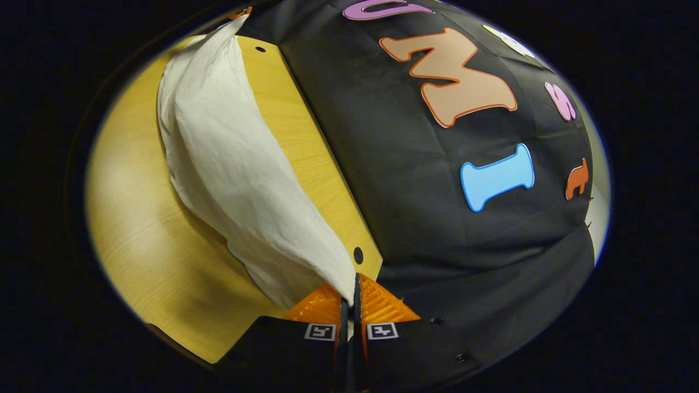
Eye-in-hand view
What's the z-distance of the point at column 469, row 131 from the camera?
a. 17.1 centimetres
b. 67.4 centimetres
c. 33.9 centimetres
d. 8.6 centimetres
c
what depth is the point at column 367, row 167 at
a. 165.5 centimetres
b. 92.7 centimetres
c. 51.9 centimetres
c
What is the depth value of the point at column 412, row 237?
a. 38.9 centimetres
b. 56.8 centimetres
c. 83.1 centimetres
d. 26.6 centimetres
b
